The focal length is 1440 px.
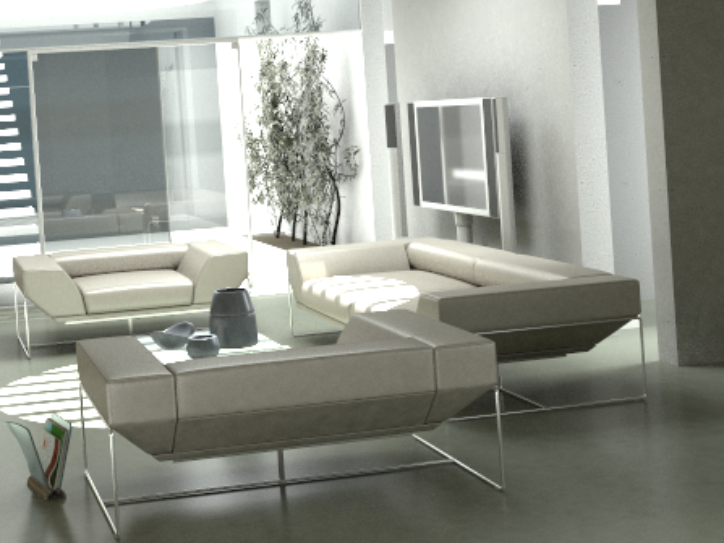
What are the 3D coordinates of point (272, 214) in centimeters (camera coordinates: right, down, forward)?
(-94, -60, 1518)

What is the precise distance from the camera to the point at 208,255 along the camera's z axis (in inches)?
370

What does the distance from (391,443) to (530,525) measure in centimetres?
136

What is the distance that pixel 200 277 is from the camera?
368 inches

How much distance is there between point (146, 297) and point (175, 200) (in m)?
2.86

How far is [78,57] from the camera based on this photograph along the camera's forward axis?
1162 cm

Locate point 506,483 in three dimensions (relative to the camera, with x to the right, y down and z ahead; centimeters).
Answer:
(54, 81, 570)

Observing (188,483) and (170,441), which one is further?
(188,483)

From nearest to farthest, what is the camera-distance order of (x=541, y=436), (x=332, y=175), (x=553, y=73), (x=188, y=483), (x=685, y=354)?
(x=188, y=483)
(x=541, y=436)
(x=685, y=354)
(x=553, y=73)
(x=332, y=175)

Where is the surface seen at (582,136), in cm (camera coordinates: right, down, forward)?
(130, -81, 872)

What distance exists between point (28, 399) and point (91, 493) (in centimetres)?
211

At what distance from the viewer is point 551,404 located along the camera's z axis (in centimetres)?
707

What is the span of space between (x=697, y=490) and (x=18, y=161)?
748cm

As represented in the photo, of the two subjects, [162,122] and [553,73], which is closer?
[553,73]

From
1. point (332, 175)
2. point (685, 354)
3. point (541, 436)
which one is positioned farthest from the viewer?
point (332, 175)

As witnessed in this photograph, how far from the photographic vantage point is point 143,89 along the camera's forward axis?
11.8 m

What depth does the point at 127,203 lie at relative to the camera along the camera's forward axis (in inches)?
467

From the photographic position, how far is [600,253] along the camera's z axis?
8.82m

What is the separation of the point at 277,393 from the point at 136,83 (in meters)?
6.98

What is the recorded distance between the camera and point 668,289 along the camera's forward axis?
7.85 m

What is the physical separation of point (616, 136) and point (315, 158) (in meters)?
4.35

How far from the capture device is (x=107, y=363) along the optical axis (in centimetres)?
540

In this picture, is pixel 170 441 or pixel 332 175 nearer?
pixel 170 441
